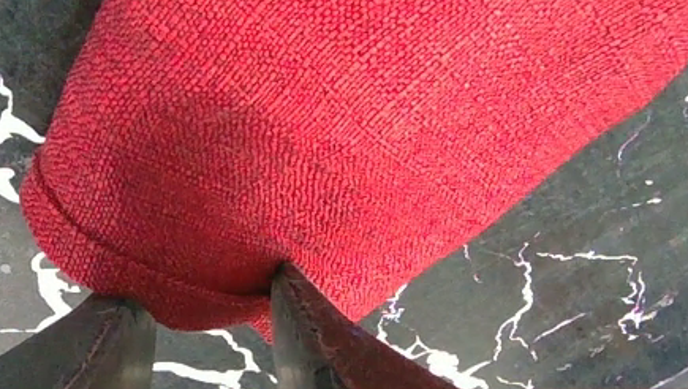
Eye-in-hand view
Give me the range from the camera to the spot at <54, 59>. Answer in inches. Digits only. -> 4.3
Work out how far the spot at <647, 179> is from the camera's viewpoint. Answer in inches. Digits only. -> 7.5
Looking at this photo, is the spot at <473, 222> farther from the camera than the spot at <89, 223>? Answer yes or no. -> Yes.
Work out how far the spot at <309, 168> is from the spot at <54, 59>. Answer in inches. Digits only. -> 1.9
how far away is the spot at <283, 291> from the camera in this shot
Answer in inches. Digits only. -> 4.7
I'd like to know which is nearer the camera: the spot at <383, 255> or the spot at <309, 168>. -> spot at <309, 168>
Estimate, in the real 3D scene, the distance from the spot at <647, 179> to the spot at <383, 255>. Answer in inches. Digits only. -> 3.5
